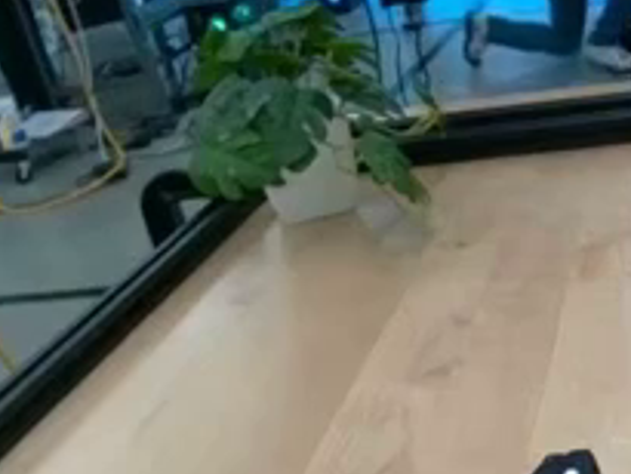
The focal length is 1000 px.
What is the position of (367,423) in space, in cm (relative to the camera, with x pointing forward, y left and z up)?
(46.3, -2.6, -8.7)

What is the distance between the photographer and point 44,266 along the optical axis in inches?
135.72

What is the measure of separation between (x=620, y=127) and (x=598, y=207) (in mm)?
133

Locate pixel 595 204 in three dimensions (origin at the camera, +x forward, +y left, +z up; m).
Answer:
(0.642, -0.185, 0.022)

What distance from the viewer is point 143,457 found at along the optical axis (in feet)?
1.613

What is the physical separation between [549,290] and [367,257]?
0.491ft

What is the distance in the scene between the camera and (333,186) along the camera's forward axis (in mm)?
689

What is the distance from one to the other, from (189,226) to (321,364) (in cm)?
24.7

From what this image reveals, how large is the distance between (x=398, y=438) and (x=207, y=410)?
0.383ft

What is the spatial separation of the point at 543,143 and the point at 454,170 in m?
0.073

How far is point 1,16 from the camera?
179.40 inches

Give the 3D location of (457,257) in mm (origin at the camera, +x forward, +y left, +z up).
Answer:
(617, -89, -13)

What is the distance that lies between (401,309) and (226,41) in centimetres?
26.1

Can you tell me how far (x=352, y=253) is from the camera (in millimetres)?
669

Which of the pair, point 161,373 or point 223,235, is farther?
point 223,235

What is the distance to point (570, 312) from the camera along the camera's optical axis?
510 mm

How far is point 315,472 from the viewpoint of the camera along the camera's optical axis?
43.7cm

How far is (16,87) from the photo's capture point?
4.645 metres

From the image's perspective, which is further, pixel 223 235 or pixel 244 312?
pixel 223 235

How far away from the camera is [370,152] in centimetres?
66.0
